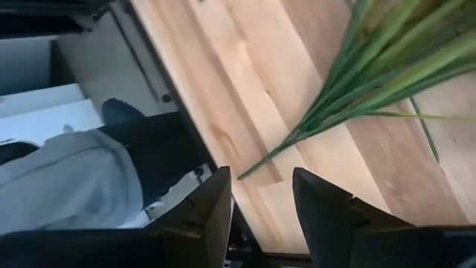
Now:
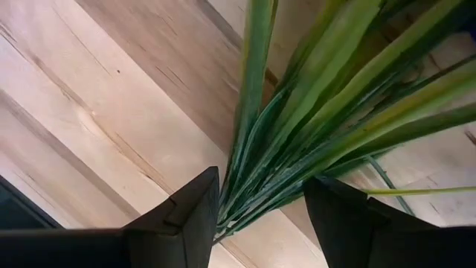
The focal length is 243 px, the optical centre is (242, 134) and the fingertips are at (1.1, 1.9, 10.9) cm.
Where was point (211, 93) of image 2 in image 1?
[326, 38]
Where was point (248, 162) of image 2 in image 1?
[333, 83]
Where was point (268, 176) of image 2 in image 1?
[347, 94]
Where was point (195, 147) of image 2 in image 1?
[304, 75]
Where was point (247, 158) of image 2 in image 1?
[333, 81]
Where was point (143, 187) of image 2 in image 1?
[261, 99]
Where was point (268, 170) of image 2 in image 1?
[348, 90]
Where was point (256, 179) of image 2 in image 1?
[334, 95]
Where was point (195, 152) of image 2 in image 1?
[303, 78]
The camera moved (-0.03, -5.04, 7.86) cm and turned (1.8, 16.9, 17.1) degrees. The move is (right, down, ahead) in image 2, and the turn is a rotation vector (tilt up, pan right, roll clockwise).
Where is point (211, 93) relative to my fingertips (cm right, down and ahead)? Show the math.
Match in image 1: (326, 38)
Lens distortion: small
Corrected for the turn = (326, 38) rotated by (-1.8, -16.9, -17.1) degrees = (223, 41)
Disparity in y = 41 - 93 = -52 px
Pixels from centre = 41 - 134 = -93 px
Depth = (focal length * move down - pixels from centre * move ahead) / disparity = (243 * (-5.04) - (-93) * 7.86) / (-52) = (-1224.72 - (-730.98)) / (-52) = -493.74 / (-52) = 9.5 cm
Right of the camera = (x - centre x) * depth / focal length = (211 - 242) * 9.5 / 243 = -1.2 cm
Down from the camera = (y - centre y) * depth / focal length = (93 - 134) * 9.5 / 243 = -1.6 cm
Offset = (right, down, depth) - fingertips = (-1.2, -1.6, 9.5) - (1.1, 1.9, 10.9) = (-2.3, -3.5, -1.4) cm
Between the fingers? no
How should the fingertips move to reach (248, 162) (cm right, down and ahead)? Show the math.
Match in image 1: (333, 83)
Lens distortion: small
Corrected for the turn = (333, 83) rotated by (-1.8, -16.9, -17.1) degrees = (242, 81)
Disparity in y = 81 - 162 = -81 px
Pixels from centre = 81 - 134 = -53 px
Depth = (focal length * move down - pixels from centre * move ahead) / disparity = (243 * (-5.04) - (-53) * 7.86) / (-81) = (-1224.72 - (-416.58)) / (-81) = -808.14 / (-81) = 10.0 cm
Right of the camera = (x - centre x) * depth / focal length = (248 - 242) * 10.0 / 243 = 0.2 cm
Down from the camera = (y - centre y) * depth / focal length = (162 - 134) * 10.0 / 243 = 1.2 cm
Offset = (right, down, depth) - fingertips = (0.2, 1.2, 10.0) - (1.1, 1.9, 10.9) = (-0.9, -0.7, -0.9) cm
Between the fingers? maybe
